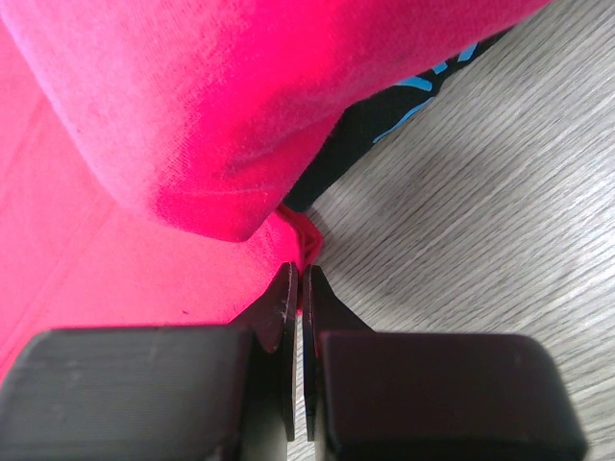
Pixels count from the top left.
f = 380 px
What's the camera's distance to the point at (31,86)? In cm, please. Answer: 22.8 centimeters
Tell me which of the point at (229,149) and the point at (347,252) is more distant from the lens. Answer: the point at (347,252)
How far does the point at (126,83) lie from the point of view of this shot? In cm, please. Answer: 6.5 centimeters
If you measured straight from the point at (481,177) to the point at (126,83) with a ruler, what would you get? In cm, please. Answer: 10.9 centimeters
Depth estimate for the point at (481,177), please. In cm, please. Answer: 12.6 centimeters
How far does the point at (362,89) lie from the point of view of this shot? In cm, please. Answer: 6.9 centimeters
Compute the norm of the vector from the point at (83,305) to the point at (347,252). In cm, please. Answer: 19.7 centimeters
Estimate the real-world distance between the point at (229,149) and the point at (31,86). In cm, please. Answer: 23.4 centimeters
